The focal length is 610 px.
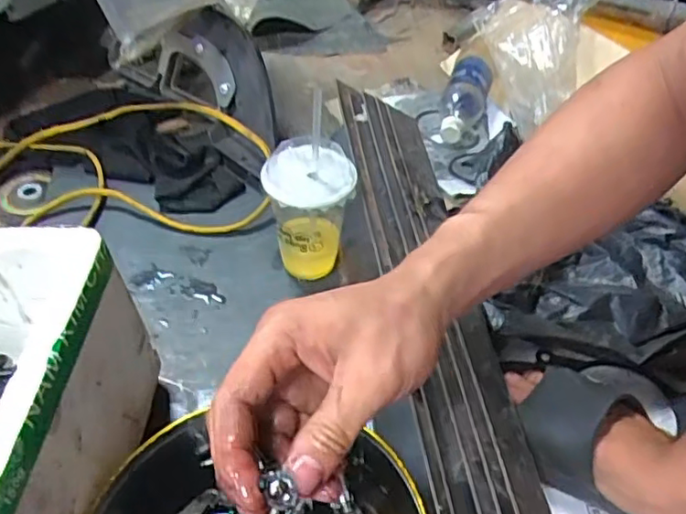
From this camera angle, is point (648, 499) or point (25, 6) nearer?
point (648, 499)

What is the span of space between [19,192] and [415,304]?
0.716m

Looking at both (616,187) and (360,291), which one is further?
(616,187)

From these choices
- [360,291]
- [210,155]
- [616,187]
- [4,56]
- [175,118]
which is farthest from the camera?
[4,56]

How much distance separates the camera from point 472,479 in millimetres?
432

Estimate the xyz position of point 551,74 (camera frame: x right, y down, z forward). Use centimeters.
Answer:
(28.9, -25.3, 84.2)

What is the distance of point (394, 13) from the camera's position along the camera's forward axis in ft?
4.044

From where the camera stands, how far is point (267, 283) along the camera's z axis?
67.9 cm

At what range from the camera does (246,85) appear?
0.889 m

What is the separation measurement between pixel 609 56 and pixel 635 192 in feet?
1.976

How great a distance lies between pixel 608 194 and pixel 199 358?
41.3 centimetres

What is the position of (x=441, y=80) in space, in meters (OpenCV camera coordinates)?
(0.168, -0.303, 1.041)

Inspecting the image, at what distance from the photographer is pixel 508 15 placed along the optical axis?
0.930 meters

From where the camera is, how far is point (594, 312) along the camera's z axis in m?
0.621

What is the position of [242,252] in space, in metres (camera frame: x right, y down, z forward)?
(-0.118, -0.005, 0.714)

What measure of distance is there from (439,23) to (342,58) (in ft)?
0.750

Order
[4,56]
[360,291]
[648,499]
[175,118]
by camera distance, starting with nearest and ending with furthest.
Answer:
1. [360,291]
2. [648,499]
3. [175,118]
4. [4,56]

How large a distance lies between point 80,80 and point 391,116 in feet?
2.139

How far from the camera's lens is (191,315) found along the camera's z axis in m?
0.652

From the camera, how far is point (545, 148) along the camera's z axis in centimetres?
37.0

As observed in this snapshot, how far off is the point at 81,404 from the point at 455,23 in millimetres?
1008

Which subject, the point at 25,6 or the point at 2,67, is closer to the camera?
the point at 25,6

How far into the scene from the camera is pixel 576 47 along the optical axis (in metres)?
0.858
